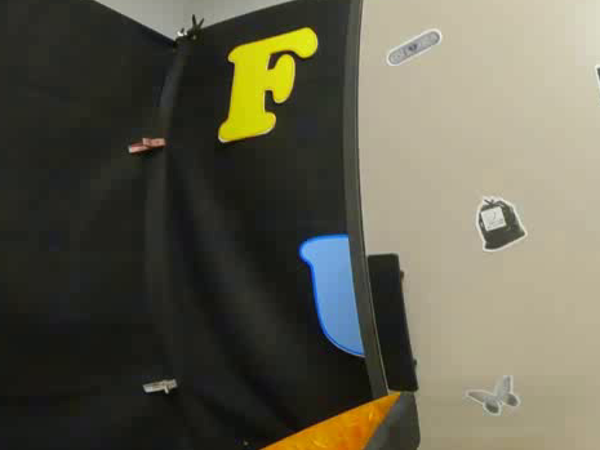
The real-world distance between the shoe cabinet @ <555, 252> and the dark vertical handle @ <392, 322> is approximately 17.3cm.
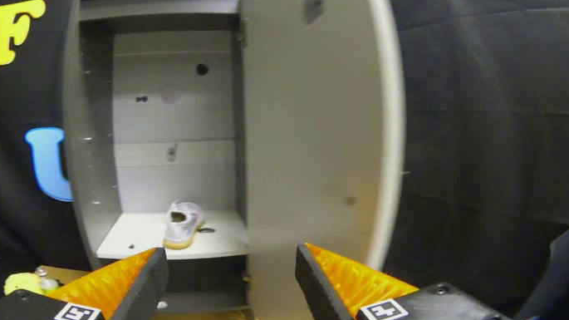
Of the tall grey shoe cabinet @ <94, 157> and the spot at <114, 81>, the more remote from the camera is the spot at <114, 81>.
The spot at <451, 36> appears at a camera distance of 73.4cm.
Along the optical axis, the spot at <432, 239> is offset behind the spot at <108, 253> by 45.0cm.
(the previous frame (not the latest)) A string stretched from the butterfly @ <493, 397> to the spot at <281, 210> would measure 68.7cm.
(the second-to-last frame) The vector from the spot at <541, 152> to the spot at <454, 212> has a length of 10.0cm.
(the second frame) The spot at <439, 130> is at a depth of 85.5cm.
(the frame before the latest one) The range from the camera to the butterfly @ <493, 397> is 34.0cm.
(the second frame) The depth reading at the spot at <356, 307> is 9.0cm.
